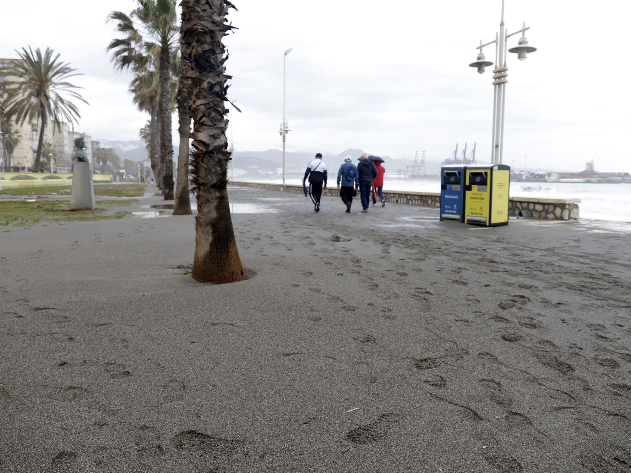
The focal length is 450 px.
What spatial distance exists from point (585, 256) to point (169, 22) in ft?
50.9

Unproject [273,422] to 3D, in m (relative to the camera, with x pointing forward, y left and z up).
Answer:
(2.20, 0.20, -0.90)

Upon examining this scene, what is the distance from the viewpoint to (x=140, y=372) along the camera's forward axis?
271 cm

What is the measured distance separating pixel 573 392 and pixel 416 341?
1.03m

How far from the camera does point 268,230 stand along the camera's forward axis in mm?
9237

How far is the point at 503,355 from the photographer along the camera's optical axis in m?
2.96

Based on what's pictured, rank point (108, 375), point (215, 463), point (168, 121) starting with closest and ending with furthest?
point (215, 463)
point (108, 375)
point (168, 121)

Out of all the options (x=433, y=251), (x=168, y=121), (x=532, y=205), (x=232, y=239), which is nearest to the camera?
(x=232, y=239)

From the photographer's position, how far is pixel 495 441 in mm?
2033

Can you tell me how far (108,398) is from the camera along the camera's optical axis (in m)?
2.40

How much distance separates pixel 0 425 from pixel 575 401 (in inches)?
113

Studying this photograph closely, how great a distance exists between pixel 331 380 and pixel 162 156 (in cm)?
1686

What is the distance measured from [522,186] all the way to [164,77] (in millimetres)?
59352

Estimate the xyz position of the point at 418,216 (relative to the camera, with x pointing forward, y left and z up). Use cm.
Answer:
(1307, -300, 58)

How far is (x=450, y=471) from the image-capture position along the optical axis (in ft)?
6.09

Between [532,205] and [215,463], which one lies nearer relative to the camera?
[215,463]

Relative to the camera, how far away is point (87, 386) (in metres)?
2.54

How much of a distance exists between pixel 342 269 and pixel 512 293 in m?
1.93

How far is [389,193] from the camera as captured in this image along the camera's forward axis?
64.0ft

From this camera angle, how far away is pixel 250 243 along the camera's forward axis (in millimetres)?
7411

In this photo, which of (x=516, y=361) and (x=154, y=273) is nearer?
(x=516, y=361)

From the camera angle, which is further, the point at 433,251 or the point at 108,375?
the point at 433,251

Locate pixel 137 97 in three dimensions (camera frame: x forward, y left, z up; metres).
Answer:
(35.69, 13.94, 10.89)
